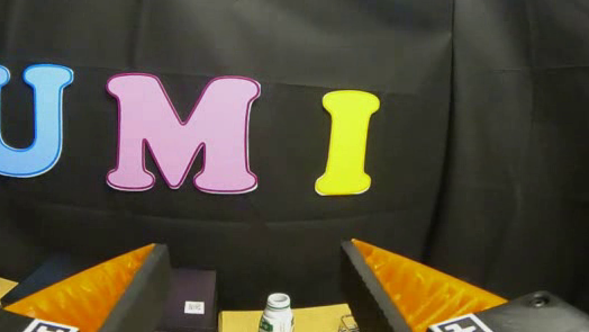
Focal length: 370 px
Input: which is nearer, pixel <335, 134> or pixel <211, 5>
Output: Pixel <211, 5>
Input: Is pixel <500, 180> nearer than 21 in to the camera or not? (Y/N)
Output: N
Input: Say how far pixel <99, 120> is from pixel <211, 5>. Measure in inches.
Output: 16.8 in
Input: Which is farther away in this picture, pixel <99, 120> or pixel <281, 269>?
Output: Pixel <281, 269>
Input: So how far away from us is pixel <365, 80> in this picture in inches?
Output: 37.5 in
